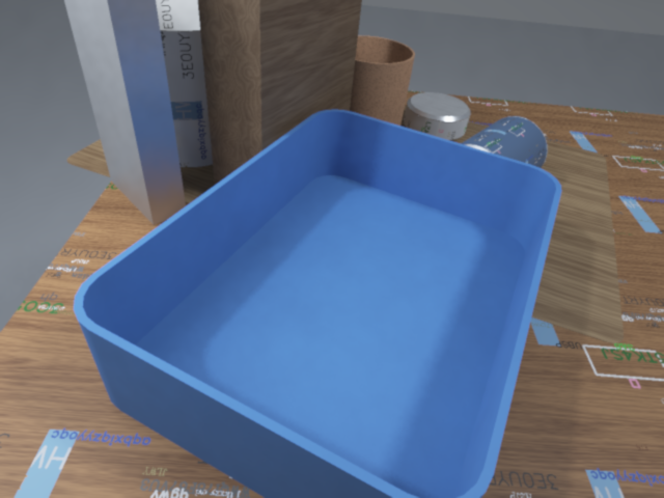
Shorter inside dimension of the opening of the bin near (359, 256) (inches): 9.1
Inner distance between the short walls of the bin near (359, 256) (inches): 12.6
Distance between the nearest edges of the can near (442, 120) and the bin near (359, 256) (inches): 5.7
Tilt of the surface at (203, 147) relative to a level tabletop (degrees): 85
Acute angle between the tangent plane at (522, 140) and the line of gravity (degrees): 61
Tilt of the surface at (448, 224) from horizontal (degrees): 0
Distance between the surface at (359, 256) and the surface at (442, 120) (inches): 10.5
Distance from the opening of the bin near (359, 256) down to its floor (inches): 3.0
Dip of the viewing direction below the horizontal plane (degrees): 40
